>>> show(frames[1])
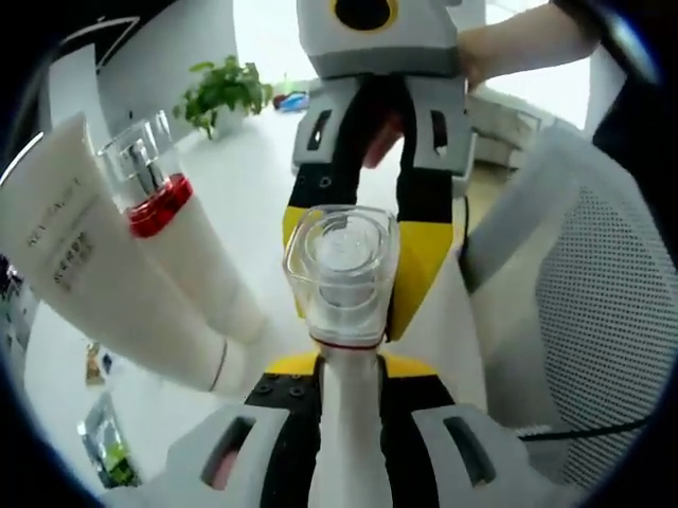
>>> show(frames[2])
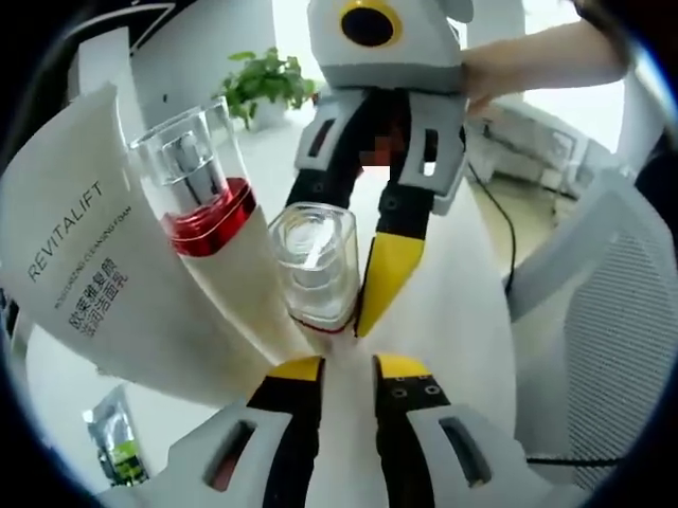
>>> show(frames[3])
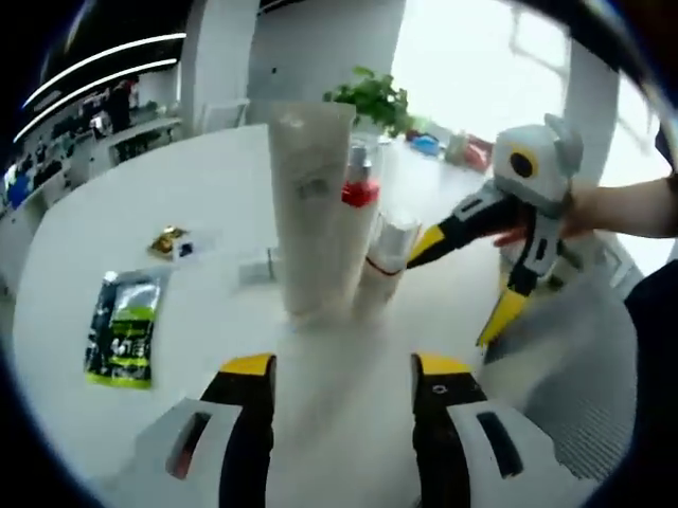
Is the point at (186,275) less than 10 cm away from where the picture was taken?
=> no
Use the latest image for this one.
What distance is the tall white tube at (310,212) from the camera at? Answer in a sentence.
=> As far as I can tell, the tall white tube at (310,212) is 13.0 cm from the camera.
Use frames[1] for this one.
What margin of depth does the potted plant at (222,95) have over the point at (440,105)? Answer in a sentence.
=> The range offset of the potted plant at (222,95) beyond the point at (440,105) is 45.2 cm.
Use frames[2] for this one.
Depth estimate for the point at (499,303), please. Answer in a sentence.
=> Seen from the camera, the point at (499,303) lies at a depth of 17.1 cm.
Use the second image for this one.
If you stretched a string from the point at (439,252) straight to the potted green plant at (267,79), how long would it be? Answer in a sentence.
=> As the crow flies, the point at (439,252) to the potted green plant at (267,79) is 74.8 cm.
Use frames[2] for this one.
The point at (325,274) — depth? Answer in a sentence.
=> The camera's distance to the point at (325,274) comes out to 6.8 cm.
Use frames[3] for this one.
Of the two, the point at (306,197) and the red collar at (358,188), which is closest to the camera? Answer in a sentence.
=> Looking at the point at (306,197) and the red collar at (358,188), what sits nearer the lens is the point at (306,197).
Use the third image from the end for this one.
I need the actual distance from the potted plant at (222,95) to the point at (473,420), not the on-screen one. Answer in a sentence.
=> As the crow flies, the potted plant at (222,95) to the point at (473,420) is 87.8 cm.
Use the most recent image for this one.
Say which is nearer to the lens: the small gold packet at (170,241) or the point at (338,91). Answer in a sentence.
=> Looking at the small gold packet at (170,241) and the point at (338,91), what sits nearer the lens is the small gold packet at (170,241).
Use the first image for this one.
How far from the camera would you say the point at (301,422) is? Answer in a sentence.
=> The estimated depth of the point at (301,422) from the camera is 6.1 cm.
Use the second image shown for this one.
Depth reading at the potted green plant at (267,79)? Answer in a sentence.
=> As far as I can tell, the potted green plant at (267,79) is 55.0 cm from the camera.
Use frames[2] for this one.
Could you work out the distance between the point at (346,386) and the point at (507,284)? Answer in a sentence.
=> The straight-line distance between the point at (346,386) and the point at (507,284) is 18.3 cm.
